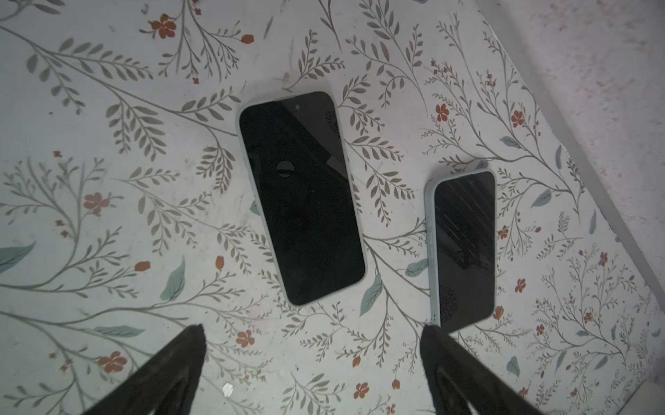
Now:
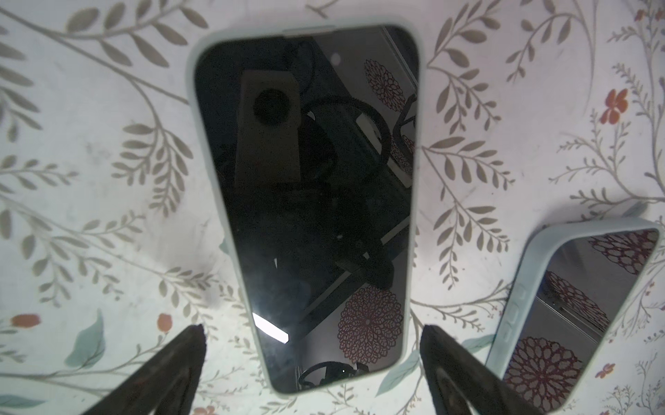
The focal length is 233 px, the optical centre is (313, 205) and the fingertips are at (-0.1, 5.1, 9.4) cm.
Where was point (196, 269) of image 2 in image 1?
[237, 224]
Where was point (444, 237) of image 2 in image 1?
[373, 192]
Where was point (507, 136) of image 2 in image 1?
[391, 133]
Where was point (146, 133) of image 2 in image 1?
[213, 151]
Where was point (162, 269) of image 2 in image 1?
[219, 226]
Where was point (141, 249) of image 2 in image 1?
[208, 214]
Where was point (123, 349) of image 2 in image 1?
[195, 284]
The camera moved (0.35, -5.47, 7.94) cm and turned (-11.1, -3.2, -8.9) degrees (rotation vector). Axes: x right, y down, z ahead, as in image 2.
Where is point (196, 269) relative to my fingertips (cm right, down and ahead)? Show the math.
Same point in image 1: (237, 224)
Lens distortion: small
With the camera's turn undone = (237, 224) rotated by (11.1, 3.2, 8.9) degrees = (252, 168)
Disparity in y = 168 - 269 = -101 px
Pixels from centre = 168 - 205 = -37 px
Depth = (focal length * move down - pixels from centre * move ahead) / disparity = (233 * (-5.47) - (-37) * 7.94) / (-101) = (-1274.51 - (-293.78)) / (-101) = -980.73 / (-101) = 9.7 cm
Right of the camera ≈ -4.8 cm
Down from the camera ≈ 2.5 cm
Offset = (right, down, depth) - fingertips = (-4.8, 2.5, 9.7) - (-0.1, 5.1, 9.4) = (-4.7, -2.6, 0.3) cm
Would closing now pinch that exact spot? no
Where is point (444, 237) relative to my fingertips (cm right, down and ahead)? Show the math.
Same point in image 1: (373, 192)
Lens distortion: small
With the camera's turn undone = (373, 192) rotated by (11.1, 3.2, 8.9) degrees = (394, 156)
Disparity in y = 156 - 237 = -81 px
Pixels from centre = 156 - 205 = -49 px
Depth = (focal length * move down - pixels from centre * move ahead) / disparity = (233 * (-5.47) - (-49) * 7.94) / (-81) = (-1274.51 - (-389.06)) / (-81) = -885.45 / (-81) = 10.9 cm
Right of the camera = (x - centre x) * depth / focal length = (444 - 313) * 10.9 / 233 = 6.1 cm
Down from the camera = (y - centre y) * depth / focal length = (237 - 205) * 10.9 / 233 = 1.5 cm
Offset = (right, down, depth) - fingertips = (6.1, 1.5, 10.9) - (-0.1, 5.1, 9.4) = (6.2, -3.6, 1.5) cm
Would closing now pinch that exact spot? no
